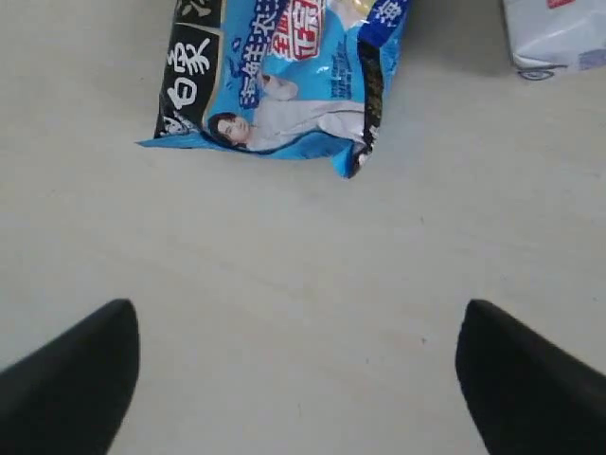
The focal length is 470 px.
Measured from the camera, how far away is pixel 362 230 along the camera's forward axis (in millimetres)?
259

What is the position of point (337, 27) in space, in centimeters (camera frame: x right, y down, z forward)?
(1.6, -8.2, 21.5)

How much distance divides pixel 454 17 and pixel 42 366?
23.6 centimetres

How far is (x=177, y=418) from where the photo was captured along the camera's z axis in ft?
1.055

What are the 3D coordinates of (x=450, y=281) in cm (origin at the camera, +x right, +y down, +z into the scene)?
(7.4, 3.7, 23.3)

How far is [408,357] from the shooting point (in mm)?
242

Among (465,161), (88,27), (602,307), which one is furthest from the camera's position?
(88,27)

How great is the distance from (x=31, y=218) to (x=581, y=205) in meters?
0.422

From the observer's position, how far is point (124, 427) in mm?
349

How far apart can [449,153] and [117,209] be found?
252 mm

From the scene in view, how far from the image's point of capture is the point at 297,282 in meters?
0.278

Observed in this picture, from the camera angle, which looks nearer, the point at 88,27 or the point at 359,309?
the point at 359,309

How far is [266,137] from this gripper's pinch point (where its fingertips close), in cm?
12.4

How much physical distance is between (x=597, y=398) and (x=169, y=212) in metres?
0.296

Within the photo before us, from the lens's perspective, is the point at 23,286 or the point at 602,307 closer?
the point at 602,307

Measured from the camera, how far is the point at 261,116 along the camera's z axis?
0.743 feet

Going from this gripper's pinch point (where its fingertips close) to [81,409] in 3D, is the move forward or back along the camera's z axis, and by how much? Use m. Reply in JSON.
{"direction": "back", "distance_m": 0.025}

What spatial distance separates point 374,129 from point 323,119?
23 mm

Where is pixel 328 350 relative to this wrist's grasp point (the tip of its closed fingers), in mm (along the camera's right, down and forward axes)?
(15, 49, 145)

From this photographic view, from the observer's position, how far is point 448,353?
232 millimetres

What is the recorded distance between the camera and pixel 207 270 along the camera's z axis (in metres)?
0.314

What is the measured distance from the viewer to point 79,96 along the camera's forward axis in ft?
1.293

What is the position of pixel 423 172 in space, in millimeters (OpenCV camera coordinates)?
(63, -18, 243)

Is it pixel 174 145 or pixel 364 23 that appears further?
pixel 174 145

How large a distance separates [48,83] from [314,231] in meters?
0.299

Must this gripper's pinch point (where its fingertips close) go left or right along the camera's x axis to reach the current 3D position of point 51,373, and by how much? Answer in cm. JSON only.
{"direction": "left", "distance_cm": 4.4}

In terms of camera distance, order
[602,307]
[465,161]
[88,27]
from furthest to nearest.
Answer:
[88,27] > [465,161] > [602,307]
